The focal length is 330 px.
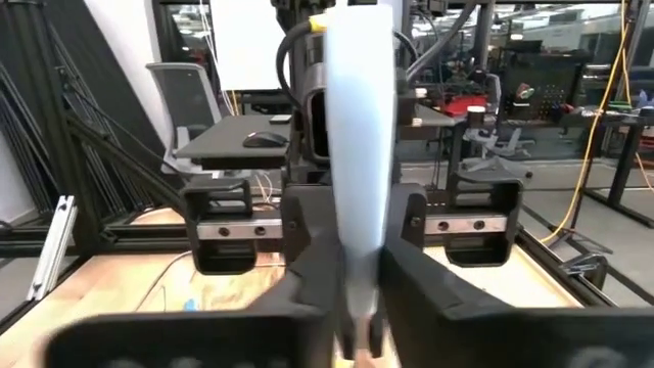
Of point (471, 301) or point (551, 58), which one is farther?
point (551, 58)

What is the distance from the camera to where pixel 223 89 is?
2.836 m

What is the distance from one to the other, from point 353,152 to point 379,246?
28mm

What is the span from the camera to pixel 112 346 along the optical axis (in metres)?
0.034

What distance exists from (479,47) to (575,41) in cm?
92.6

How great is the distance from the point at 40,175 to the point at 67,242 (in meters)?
2.389

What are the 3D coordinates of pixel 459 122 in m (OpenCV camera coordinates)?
(0.860, -0.418, 2.255)

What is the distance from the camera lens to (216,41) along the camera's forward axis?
2698mm

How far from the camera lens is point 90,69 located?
2412mm

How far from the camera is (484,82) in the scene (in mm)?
2456

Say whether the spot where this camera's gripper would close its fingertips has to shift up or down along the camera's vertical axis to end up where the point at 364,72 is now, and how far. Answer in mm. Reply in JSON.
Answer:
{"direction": "up", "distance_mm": 43}

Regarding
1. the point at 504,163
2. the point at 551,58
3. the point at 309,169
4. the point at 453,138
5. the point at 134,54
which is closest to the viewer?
the point at 309,169

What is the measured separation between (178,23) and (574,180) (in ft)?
13.426

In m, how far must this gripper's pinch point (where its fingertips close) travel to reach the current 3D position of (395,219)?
0.048

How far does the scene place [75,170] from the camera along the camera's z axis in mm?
498

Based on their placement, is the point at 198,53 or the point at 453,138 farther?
the point at 198,53

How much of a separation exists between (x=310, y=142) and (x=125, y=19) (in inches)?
136.17

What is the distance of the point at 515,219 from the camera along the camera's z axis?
0.180 meters

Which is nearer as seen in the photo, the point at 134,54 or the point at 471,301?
the point at 471,301

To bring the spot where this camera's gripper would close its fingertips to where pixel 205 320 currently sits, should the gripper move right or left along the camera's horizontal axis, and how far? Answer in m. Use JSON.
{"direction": "left", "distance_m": 0.024}

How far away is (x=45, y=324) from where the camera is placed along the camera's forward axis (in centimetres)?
40.2

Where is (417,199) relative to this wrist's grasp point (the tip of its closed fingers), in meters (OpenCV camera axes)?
(0.030, -0.010, 0.051)

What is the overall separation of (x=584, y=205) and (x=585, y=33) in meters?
1.719

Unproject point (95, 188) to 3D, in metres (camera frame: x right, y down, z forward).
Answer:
(-0.387, 0.009, 0.531)

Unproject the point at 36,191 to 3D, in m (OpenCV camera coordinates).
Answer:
(-2.096, 0.059, 2.297)

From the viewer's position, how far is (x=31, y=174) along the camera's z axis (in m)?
2.245

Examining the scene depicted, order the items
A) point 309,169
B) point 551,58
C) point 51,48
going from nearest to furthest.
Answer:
point 309,169
point 51,48
point 551,58
